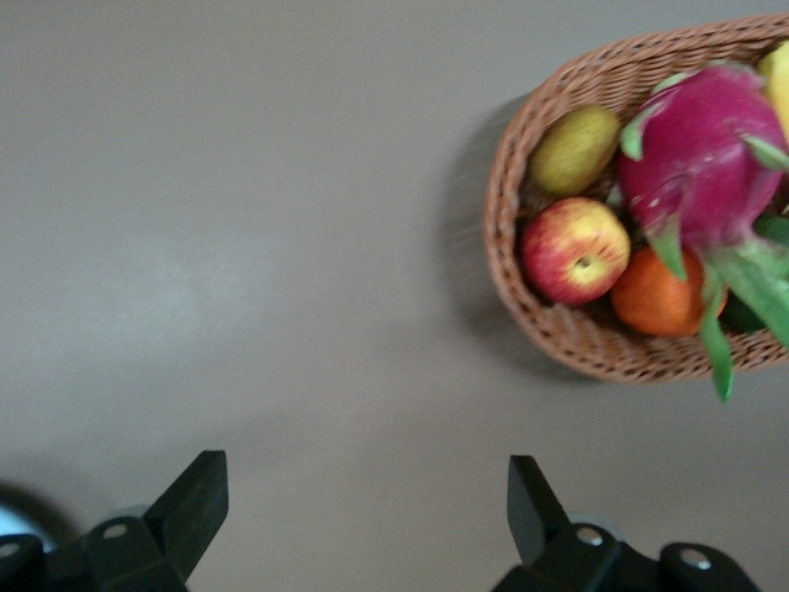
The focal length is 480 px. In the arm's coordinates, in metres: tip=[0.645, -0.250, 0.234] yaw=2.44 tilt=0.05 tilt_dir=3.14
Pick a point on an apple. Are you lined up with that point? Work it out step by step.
Apple: pixel (576, 241)
Spot straight below the gripper: (374, 360)
Gap right in the image ≈ 0.135 m
Gap up in the image ≈ 0.091 m
Image right, in the arm's axes = (cos(yaw), sin(yaw)) = (cos(2.44), sin(2.44)) = (-0.764, 0.645)
Image up, in the arm's axes = (-sin(yaw), cos(yaw)) = (-0.645, -0.764)
Move = gap right × image right + gap up × image up = 0.135 × (-0.764, 0.645) + 0.091 × (-0.645, -0.764) = (-0.162, 0.018) m
Goal = tip + move = (0.645, -0.250) + (-0.162, 0.018) = (0.483, -0.232) m
Length of the move = √((-0.162)² + 0.018²) = 0.163 m
Lined up (within 0.02 m)? 0.163 ≥ 0.02, so no
